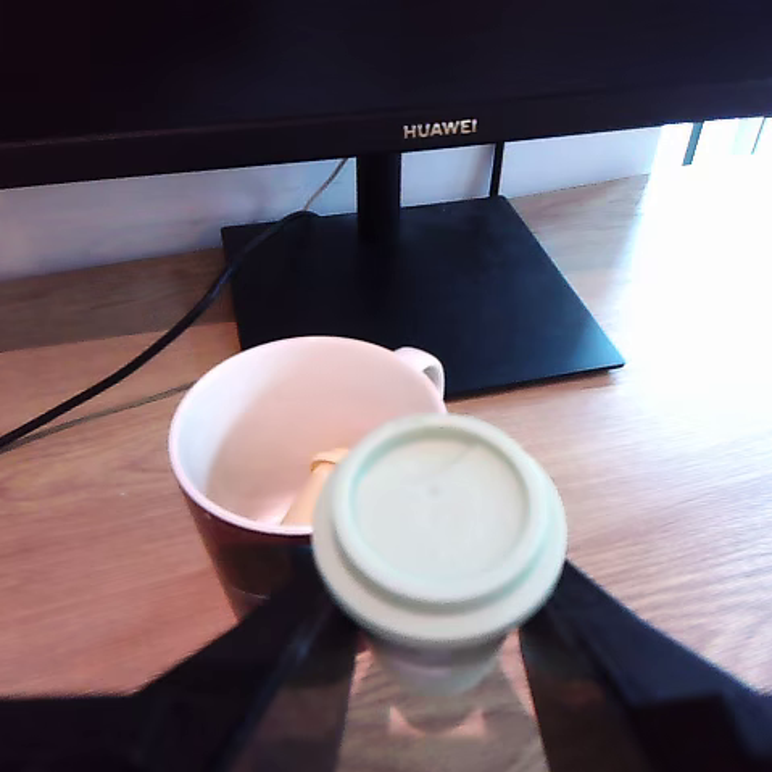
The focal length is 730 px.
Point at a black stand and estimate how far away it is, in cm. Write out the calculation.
Pixel: (424, 281)
Endpoints: (272, 239), (591, 314)
Span in the image = √((591 - 272)² + (314 - 239)²) = 328 px
Actual span ≈ 19.0 cm
Distance from the camera = focal length × actual span / span in the image = 730 × 19.0 / 328 = 42.3 cm
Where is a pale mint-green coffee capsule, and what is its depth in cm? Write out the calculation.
Pixel: (440, 529)
Endpoints: (346, 456), (525, 621)
Span in the image = √((525 - 346)² + (621 - 456)²) = 243 px
Actual span ≈ 3.3 cm
Distance from the camera = focal length × actual span / span in the image = 730 × 3.3 / 243 = 9.9 cm
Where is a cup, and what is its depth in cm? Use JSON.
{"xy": [287, 431], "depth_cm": 26.3}
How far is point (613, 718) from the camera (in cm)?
8.0
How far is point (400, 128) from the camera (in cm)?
29.5
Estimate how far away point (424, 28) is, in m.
0.273
